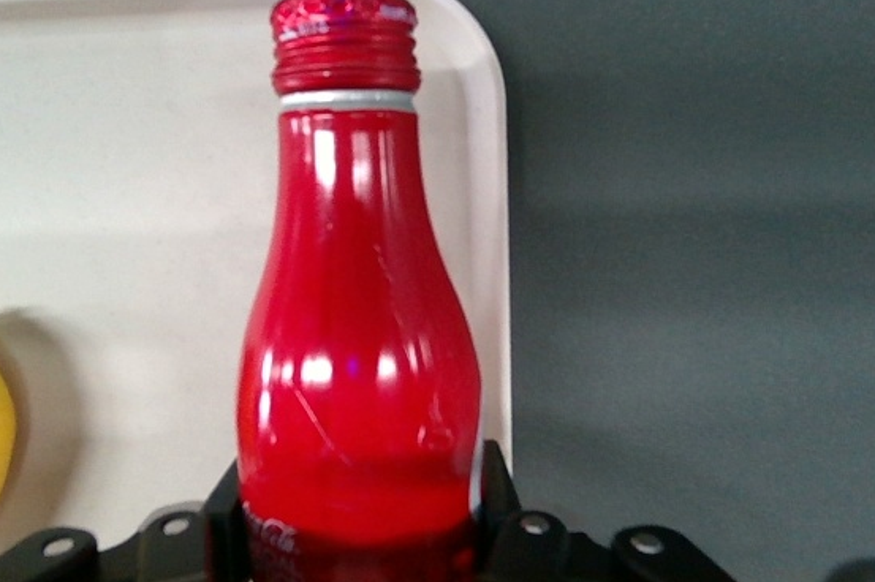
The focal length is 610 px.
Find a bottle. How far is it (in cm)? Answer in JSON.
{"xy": [358, 389], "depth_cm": 10.0}
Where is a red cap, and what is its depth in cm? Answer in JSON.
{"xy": [340, 37], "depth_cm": 10.1}
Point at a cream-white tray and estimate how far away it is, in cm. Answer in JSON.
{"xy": [84, 132], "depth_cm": 17.9}
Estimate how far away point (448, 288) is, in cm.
11.2
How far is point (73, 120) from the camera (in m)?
0.18
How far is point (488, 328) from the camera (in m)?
0.18
